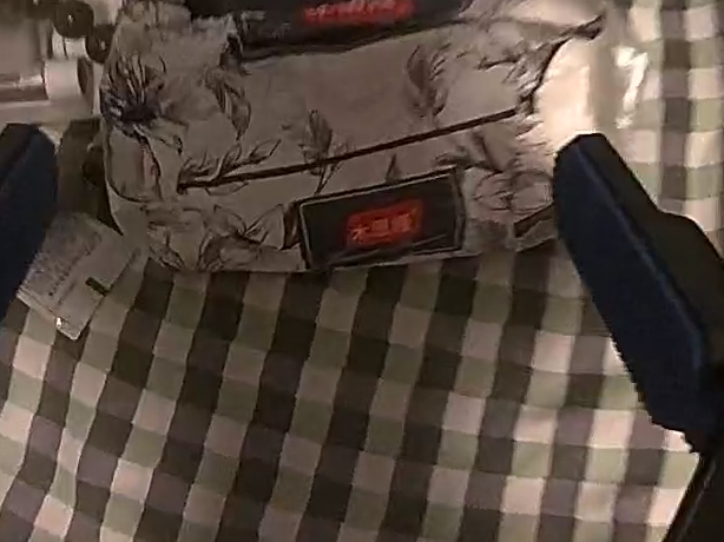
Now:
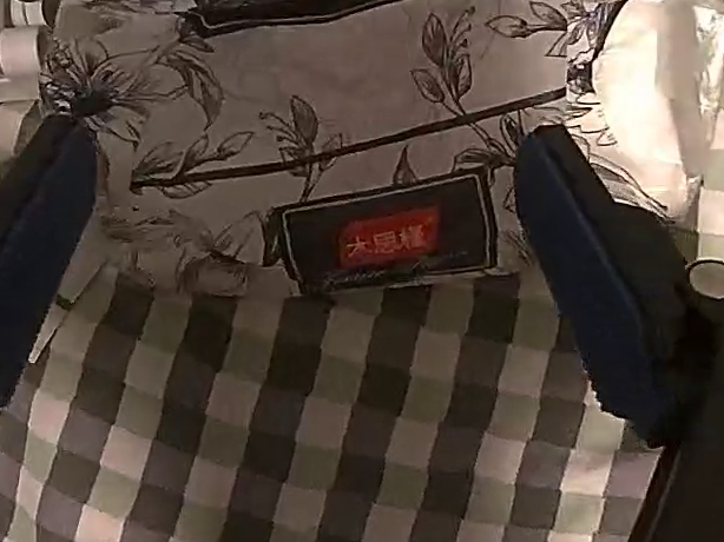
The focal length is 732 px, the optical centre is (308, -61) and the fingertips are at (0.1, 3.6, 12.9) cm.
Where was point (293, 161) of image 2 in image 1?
[312, 163]
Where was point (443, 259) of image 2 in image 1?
[423, 242]
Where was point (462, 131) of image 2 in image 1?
[439, 140]
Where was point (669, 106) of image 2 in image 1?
[595, 125]
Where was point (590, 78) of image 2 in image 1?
[533, 102]
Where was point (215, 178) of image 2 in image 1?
[249, 178]
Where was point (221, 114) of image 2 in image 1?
[249, 127]
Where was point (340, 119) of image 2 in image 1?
[347, 130]
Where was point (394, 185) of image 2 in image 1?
[386, 183]
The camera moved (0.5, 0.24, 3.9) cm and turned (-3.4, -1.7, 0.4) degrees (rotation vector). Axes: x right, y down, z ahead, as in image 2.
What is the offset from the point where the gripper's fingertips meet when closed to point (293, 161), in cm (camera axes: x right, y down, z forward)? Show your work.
In image 1: (312, 163)
Lens distortion: small
Without the rotation = (312, 163) rotated by (3.4, 1.7, -0.4) degrees = (335, 116)
Parallax in y = 116 - 161 = -45 px
Pixels from centre = 116 - (-61) = 177 px
Depth = (focal length · move down - pixels from centre · move ahead) / parallax = (732 · 0.24 - 177 · 3.9) / (-45) = (175.68 - 690.3) / (-45) = -514.62 / (-45) = 11.4 cm
Right of the camera = (x - centre x) · depth / focal length = (293 - 308) · 11.4 / 732 = -0.2 cm
Down from the camera = (y - centre y) · depth / focal length = (161 - (-61)) · 11.4 / 732 = 3.5 cm
From the fingertips = (right, down, depth) - fingertips = (-0.2, 3.5, 11.4) - (0.1, 3.6, 12.9) = (-0.3, -0.1, -1.5) cm
Between the fingers? yes
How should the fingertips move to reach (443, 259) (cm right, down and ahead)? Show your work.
In image 1: (423, 242)
Lens distortion: noticeable, but triangulation still works here
Without the rotation = (423, 242) rotated by (3.4, 1.7, -0.4) degrees = (444, 193)
Parallax in y = 193 - 259 = -66 px
Pixels from centre = 193 - (-61) = 254 px
Depth = (focal length · move down - pixels from centre · move ahead) / parallax = (732 · 0.24 - 254 · 3.9) / (-66) = (175.68 - 990.6) / (-66) = -814.92 / (-66) = 12.3 cm
Right of the camera ≈ 2.5 cm
Down from the camera ≈ 5.9 cm
From the fingertips = (right, down, depth) - fingertips = (2.5, 5.9, 12.3) - (0.1, 3.6, 12.9) = (2.4, 2.3, -0.6) cm
Between the fingers? no
